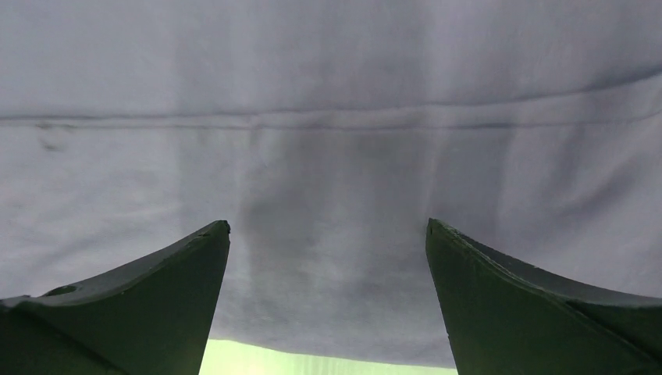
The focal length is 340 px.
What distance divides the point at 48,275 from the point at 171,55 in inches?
5.58

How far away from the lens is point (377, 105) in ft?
0.491

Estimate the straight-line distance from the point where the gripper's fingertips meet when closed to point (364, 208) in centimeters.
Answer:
2.1

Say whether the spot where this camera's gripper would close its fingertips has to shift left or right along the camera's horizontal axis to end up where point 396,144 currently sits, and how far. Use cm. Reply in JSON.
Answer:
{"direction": "right", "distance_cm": 3.1}

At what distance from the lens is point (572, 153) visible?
14.3 cm

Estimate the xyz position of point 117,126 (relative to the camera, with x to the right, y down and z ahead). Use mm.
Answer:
(-106, -31, 167)

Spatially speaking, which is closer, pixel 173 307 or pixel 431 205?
pixel 173 307

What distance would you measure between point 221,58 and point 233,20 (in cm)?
1.7

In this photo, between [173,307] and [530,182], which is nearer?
[173,307]

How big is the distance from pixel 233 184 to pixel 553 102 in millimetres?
147

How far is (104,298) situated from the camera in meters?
0.068

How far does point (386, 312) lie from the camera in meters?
0.166

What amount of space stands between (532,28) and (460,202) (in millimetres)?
77

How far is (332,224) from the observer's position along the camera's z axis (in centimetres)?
16.2

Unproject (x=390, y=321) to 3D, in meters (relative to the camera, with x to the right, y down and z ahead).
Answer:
(0.030, 0.066, 0.166)

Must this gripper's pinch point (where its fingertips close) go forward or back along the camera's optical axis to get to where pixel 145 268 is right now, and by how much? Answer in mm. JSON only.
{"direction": "back", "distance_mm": 59}

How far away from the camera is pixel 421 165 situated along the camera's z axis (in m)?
0.152

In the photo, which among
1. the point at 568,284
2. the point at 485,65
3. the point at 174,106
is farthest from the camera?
the point at 174,106

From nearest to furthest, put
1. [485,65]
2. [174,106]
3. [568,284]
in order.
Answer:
[568,284] → [485,65] → [174,106]

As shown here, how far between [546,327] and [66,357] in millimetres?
91

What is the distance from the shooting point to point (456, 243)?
11.4cm

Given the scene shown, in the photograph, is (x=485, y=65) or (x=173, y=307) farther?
(x=485, y=65)

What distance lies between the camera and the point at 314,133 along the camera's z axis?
155mm

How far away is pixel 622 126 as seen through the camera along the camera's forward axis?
138mm

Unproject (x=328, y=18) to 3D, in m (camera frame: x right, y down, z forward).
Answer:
(0.000, -0.074, 0.146)

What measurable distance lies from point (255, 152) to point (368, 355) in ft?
0.381

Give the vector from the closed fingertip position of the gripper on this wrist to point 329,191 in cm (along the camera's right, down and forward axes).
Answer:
(0.1, -1.6, 1.0)
